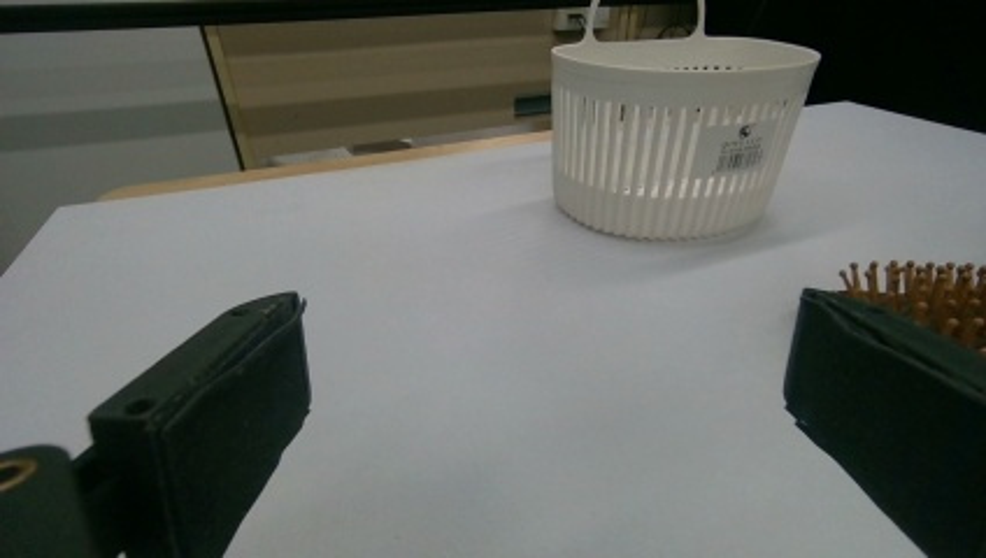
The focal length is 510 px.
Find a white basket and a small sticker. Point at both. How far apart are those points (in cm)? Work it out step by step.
White basket: pixel (680, 140), depth ≈ 27.4 cm
Small sticker: pixel (740, 152), depth ≈ 28.4 cm
Difference across the image ≈ 3.8 cm
Depth difference = 28.4 − 27.4 = 1.0 cm
Total distance = √(difference across the image² + depth difference²) = √(3.8² + 1.0²) = 3.9 cm
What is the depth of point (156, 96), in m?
1.18
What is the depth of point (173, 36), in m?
1.14
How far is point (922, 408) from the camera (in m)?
0.07
